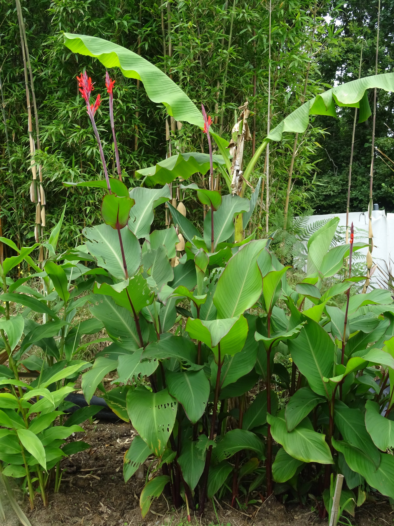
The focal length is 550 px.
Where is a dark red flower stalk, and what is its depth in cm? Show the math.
Pixel: (210, 165)
Endpoints: (202, 104), (213, 251)
Apparent size = √((213 - 202)² + (251 - 104)²) = 147 px
True size ≈ 66.1 cm
Distance from the camera = focal length · true size / apparent size = 550 · 66.1 / 147 = 247.3 cm
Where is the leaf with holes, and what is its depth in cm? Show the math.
Pixel: (152, 416)
Endpoints: (143, 387), (163, 452)
Apparent size = √((163 - 143)² + (452 - 387)²) = 68 px
True size ≈ 28.0 cm
Distance from the camera = focal length · true size / apparent size = 550 · 28.0 / 68 = 226.5 cm
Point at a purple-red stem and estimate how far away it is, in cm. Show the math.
Pixel: (268, 410)
Endpoints: (268, 312), (268, 495)
Apparent size = 495 - 312 = 183 px
True size ≈ 82.2 cm
Distance from the camera = focal length · true size / apparent size = 550 · 82.2 / 183 = 247.0 cm
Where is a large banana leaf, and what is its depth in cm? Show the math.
Pixel: (138, 72)
Endpoints: (64, 33), (203, 121)
Apparent size = √((203 - 64)² + (121 - 33)²) = 165 px
True size ≈ 94.0 cm
Distance from the camera = focal length · true size / apparent size = 550 · 94.0 / 165 = 313.3 cm
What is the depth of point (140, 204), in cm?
264.0
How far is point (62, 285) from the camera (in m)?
2.56
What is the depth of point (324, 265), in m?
2.65
